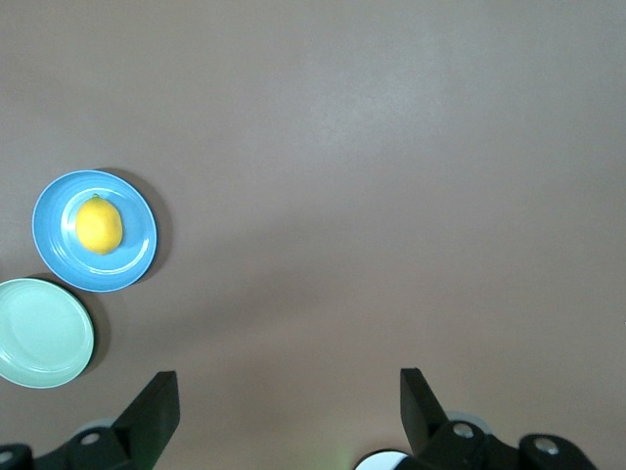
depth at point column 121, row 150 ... 0.597 m
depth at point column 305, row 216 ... 0.615 m
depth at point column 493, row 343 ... 0.656 m
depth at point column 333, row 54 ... 0.567 m
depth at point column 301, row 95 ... 0.579 m
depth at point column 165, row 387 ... 0.136 m
